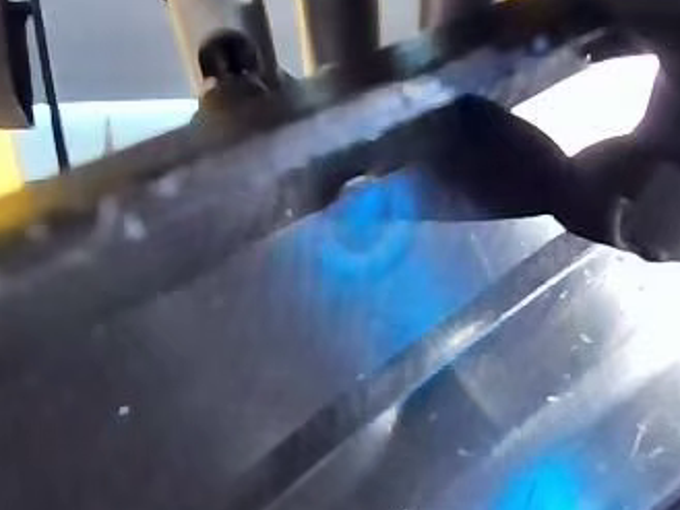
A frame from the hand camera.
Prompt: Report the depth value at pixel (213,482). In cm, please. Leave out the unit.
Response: 10.5

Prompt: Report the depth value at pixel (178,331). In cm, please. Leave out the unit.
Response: 9.8

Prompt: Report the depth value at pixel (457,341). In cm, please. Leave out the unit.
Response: 12.8

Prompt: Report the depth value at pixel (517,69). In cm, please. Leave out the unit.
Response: 10.8

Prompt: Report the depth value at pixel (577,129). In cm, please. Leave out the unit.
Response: 11.8

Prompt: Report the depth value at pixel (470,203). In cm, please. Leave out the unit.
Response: 11.7

